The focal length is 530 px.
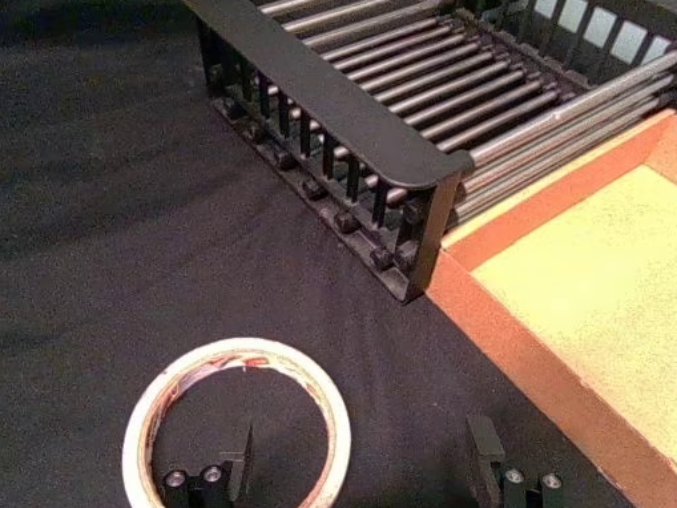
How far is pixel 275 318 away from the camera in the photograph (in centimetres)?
26.3

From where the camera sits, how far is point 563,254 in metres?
0.298

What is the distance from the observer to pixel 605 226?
0.314m

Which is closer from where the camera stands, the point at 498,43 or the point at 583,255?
the point at 583,255

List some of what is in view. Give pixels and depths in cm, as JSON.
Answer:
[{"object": "white tape", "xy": [161, 407], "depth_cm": 22.3}]

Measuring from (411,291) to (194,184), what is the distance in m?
0.154

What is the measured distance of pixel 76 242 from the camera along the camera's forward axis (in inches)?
11.48

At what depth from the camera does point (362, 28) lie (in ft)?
1.342

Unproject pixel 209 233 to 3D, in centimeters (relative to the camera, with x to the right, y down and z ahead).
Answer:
(-7.3, -1.2, 30.0)

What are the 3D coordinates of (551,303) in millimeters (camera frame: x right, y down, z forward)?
(113, 26, 275)

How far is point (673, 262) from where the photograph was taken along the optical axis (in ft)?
0.975

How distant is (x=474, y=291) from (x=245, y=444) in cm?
12.9

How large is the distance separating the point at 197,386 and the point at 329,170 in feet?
0.443

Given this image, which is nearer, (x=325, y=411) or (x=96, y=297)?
(x=325, y=411)

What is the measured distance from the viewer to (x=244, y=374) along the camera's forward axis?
241mm

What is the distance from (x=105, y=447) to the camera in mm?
217

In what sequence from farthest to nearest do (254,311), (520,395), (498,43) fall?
(498,43)
(254,311)
(520,395)

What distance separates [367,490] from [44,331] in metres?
0.172
